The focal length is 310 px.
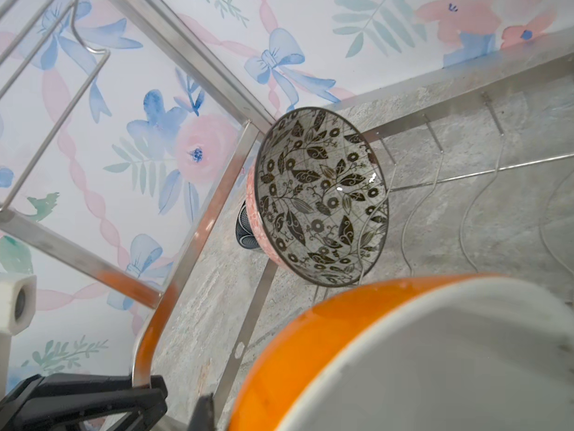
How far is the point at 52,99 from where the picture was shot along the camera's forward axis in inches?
18.12

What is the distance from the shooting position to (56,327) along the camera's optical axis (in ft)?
1.568

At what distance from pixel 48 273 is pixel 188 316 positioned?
0.846 ft

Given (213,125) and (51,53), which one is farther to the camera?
(213,125)

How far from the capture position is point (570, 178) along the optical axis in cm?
23.7

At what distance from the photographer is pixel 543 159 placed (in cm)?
25.5

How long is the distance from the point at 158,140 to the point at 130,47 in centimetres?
15.4

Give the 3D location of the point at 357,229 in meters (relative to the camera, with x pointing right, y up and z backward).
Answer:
(0.052, -0.012, -0.258)

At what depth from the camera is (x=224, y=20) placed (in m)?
0.508

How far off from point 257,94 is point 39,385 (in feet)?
1.888

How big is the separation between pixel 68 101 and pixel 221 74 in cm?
27.7

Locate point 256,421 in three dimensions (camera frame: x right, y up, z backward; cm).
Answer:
(-0.7, -4.0, -6.2)

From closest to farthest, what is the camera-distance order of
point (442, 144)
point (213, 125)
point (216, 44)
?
1. point (442, 144)
2. point (216, 44)
3. point (213, 125)

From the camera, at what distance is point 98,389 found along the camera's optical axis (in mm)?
170

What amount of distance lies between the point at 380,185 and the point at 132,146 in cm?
46.7

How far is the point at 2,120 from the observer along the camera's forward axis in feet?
1.374

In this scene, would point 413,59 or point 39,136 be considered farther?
point 39,136

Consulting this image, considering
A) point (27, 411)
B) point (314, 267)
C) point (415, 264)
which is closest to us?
point (27, 411)

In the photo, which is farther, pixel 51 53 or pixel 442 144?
pixel 51 53

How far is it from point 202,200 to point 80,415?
0.497 m

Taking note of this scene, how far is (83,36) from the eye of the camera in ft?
1.592

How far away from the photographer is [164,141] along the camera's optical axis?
57.8 centimetres

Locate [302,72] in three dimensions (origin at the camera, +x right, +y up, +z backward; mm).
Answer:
(18, 212, -526)
